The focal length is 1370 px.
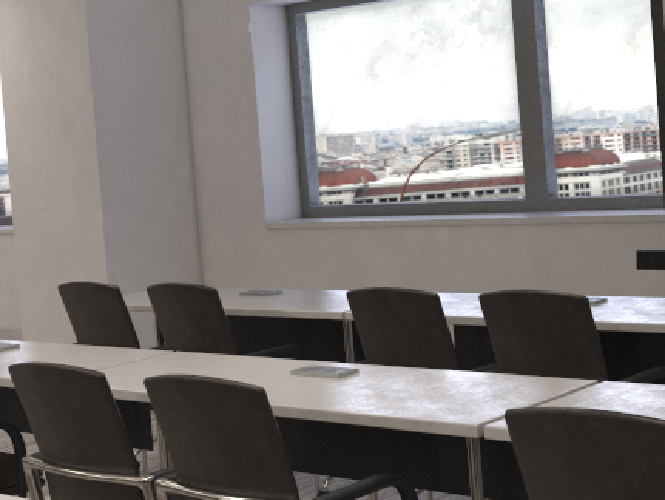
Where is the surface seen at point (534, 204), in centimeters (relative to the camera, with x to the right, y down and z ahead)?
(115, -27, 813)

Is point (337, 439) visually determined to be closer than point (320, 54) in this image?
Yes

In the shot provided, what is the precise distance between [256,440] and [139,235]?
229 inches

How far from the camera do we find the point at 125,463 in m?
3.48

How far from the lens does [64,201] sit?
28.8 ft

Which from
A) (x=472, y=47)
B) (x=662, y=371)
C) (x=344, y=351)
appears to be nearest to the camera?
(x=662, y=371)

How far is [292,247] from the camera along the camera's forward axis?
8793 mm

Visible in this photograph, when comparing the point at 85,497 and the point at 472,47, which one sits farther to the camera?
the point at 472,47

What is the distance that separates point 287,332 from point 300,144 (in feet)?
10.2

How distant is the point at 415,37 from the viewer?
28.0 feet

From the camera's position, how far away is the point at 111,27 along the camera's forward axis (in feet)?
28.4

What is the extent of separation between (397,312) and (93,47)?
446cm

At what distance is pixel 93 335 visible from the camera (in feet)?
18.7

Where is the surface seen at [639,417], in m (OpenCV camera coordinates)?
(0.53, 0.29, 2.50)

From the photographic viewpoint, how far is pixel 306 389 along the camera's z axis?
12.3 feet

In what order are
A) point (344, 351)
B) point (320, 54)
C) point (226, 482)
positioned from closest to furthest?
point (226, 482) → point (344, 351) → point (320, 54)

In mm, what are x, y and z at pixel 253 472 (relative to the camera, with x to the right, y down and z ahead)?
(-183, 512, 3179)

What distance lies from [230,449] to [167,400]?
0.20 meters

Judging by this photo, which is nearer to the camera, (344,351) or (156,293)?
(156,293)

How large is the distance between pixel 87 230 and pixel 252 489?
5.69 meters

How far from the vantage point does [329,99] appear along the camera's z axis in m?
9.01

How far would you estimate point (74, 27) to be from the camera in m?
8.54

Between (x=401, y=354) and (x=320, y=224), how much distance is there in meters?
3.91
